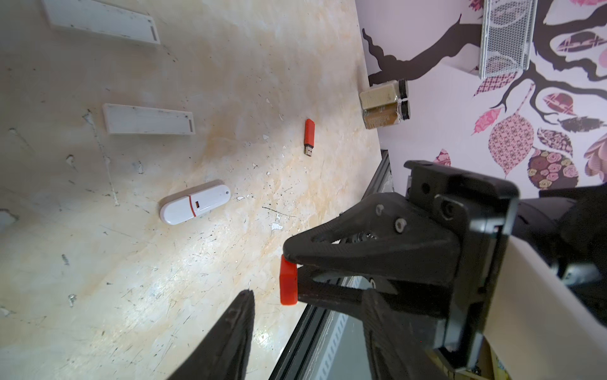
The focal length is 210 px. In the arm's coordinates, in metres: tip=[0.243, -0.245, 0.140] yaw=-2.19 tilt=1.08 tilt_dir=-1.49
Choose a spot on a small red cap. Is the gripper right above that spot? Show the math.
Small red cap: pixel (288, 286)
Going straight down, the gripper lands at: (174, 264)
Offset right in the picture ≈ 0.001 m
Offset up in the picture ≈ 0.004 m
Picture right, in the arm's axes = (cos(yaw), sin(yaw)) = (cos(-2.19), sin(-2.19)) = (-0.580, -0.814)
Picture up, in the arm's axes = (-sin(yaw), cos(yaw)) = (0.814, -0.580)
Move = offset right × picture right + offset up × picture up = 0.001 × (-0.580, -0.814) + 0.004 × (0.814, -0.580) = (0.003, -0.003) m
New position = tip + move = (0.243, -0.245) + (0.003, -0.003) = (0.246, -0.248) m
Distance to move = √(0.003² + (-0.003)²) = 0.004 m
Lined up (within 0.02 m)? 0.004 < 0.02, so yes
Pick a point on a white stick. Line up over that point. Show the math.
White stick: pixel (195, 204)
Going straight down, the gripper lands at: (174, 264)
Offset right in the picture ≈ 0.009 m
Offset up in the picture ≈ 0.044 m
Picture right, in the arm's axes = (cos(yaw), sin(yaw)) = (cos(-2.19), sin(-2.19)) = (-0.580, -0.814)
Picture up, in the arm's axes = (-sin(yaw), cos(yaw)) = (0.814, -0.580)
Move = offset right × picture right + offset up × picture up = 0.009 × (-0.580, -0.814) + 0.044 × (0.814, -0.580) = (0.031, -0.033) m
New position = tip + move = (0.243, -0.245) + (0.031, -0.033) = (0.274, -0.278) m
Distance to move = √(0.031² + (-0.033)²) = 0.045 m
Lined up before the move (within 0.02 m)? 0.045 ≥ 0.02, so no
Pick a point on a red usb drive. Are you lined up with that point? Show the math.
Red usb drive: pixel (309, 135)
Going straight down, the gripper lands at: (174, 264)
Offset right in the picture ≈ 0.180 m
Offset up in the picture ≈ 0.149 m
Picture right, in the arm's axes = (cos(yaw), sin(yaw)) = (cos(-2.19), sin(-2.19)) = (-0.580, -0.814)
Picture up, in the arm's axes = (-sin(yaw), cos(yaw)) = (0.814, -0.580)
Move = offset right × picture right + offset up × picture up = 0.180 × (-0.580, -0.814) + 0.149 × (0.814, -0.580) = (0.017, -0.233) m
New position = tip + move = (0.243, -0.245) + (0.017, -0.233) = (0.260, -0.478) m
Distance to move = √(0.017² + (-0.233)²) = 0.234 m
Lined up (within 0.02 m)? 0.234 ≥ 0.02, so no
